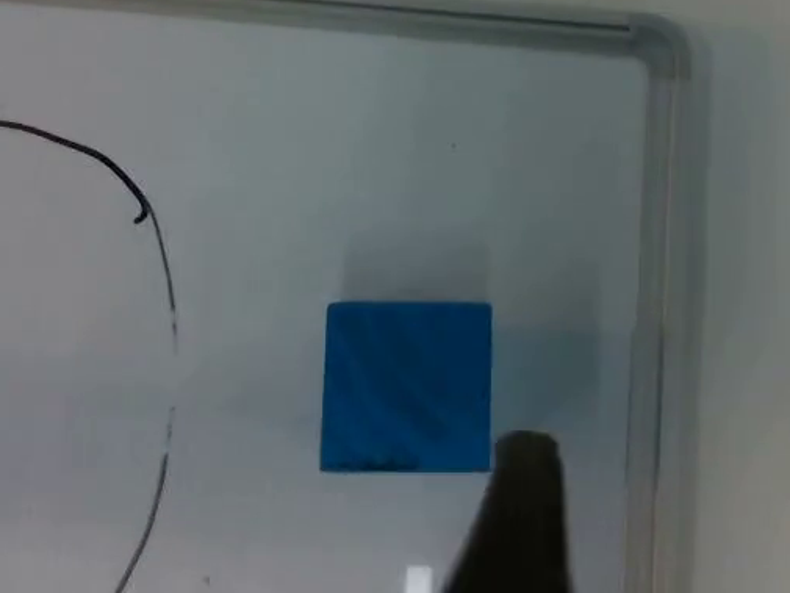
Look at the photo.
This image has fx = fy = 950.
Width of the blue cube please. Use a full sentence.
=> Side to side, the width of the blue cube is about 4.8cm.
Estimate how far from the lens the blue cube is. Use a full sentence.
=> The camera depth at the blue cube is 27.7cm.
